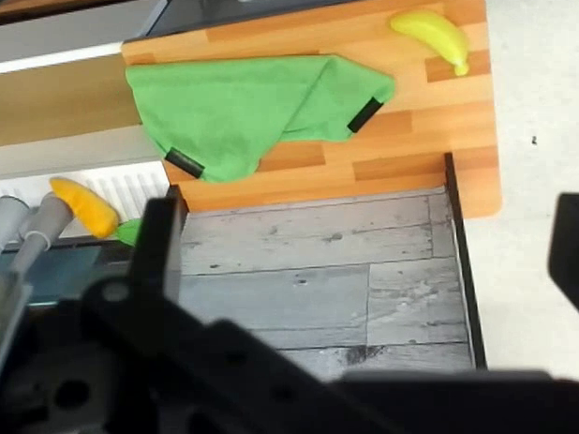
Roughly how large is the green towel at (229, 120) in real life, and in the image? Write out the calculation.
Actual size ≈ 26.6 cm
Opposite edges: (143, 126), (376, 111)
Apparent size = √((376 - 143)² + (126 - 111)²) = 233 px
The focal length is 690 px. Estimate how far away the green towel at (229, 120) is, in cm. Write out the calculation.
Depth = focal length · actual size / apparent size = 690 · 26.6 / 233 = 78.8 cm
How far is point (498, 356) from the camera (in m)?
1.743
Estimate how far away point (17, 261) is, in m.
0.888
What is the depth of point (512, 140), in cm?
141.2
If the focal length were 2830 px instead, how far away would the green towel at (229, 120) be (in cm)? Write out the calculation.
Depth = focal length · actual size / apparent size = 2830 · 26.6 / 233 = 323.1 cm
